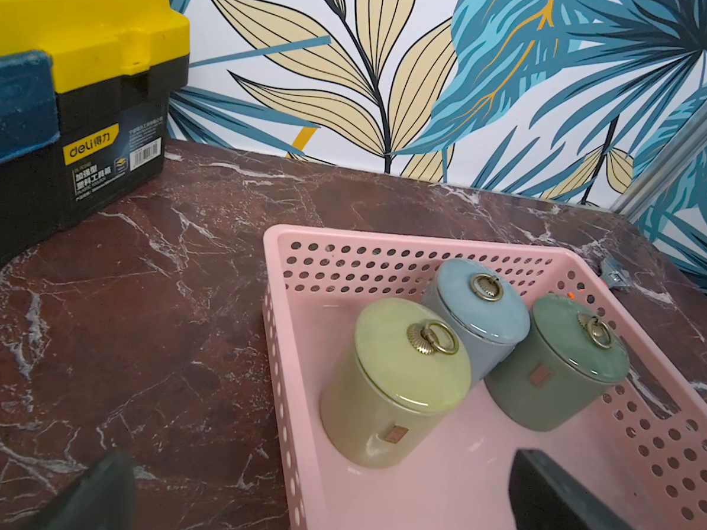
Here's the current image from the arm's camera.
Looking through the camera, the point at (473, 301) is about 31.1 cm away.
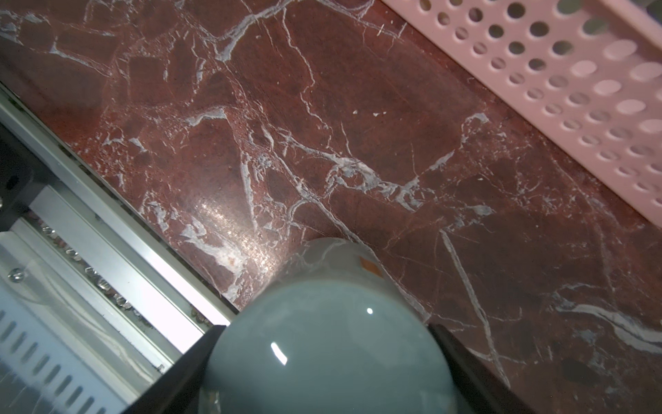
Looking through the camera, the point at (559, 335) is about 16.8 cm away.
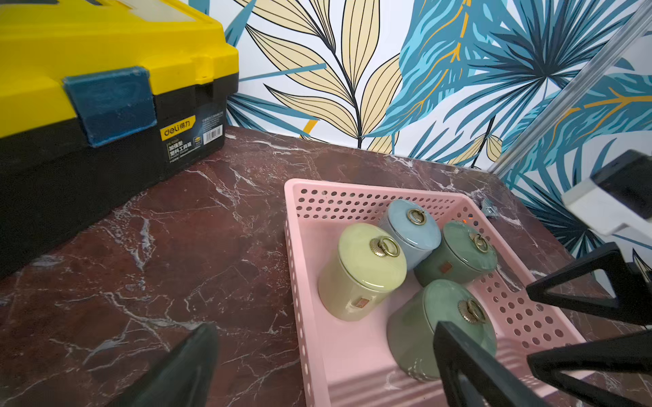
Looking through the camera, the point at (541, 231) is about 60.0 cm away.
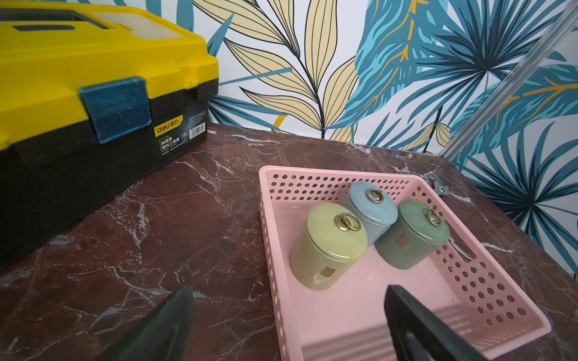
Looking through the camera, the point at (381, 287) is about 31.3 cm away.
